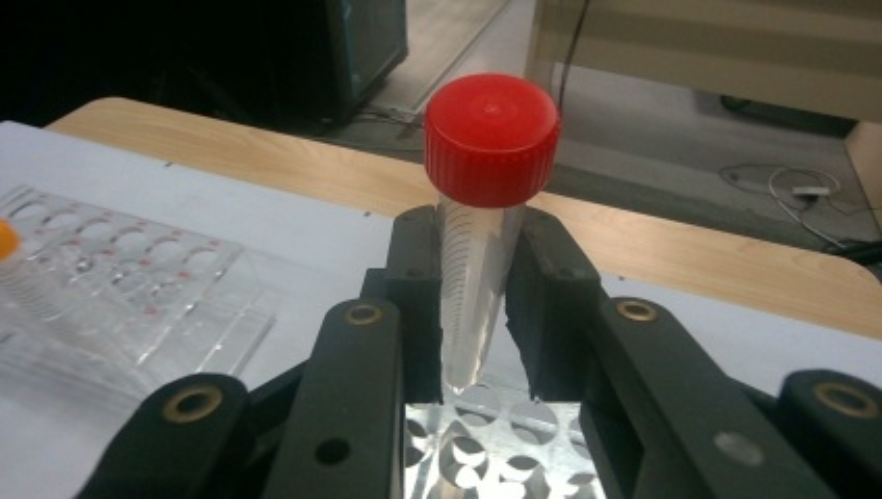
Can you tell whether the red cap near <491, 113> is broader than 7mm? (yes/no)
yes
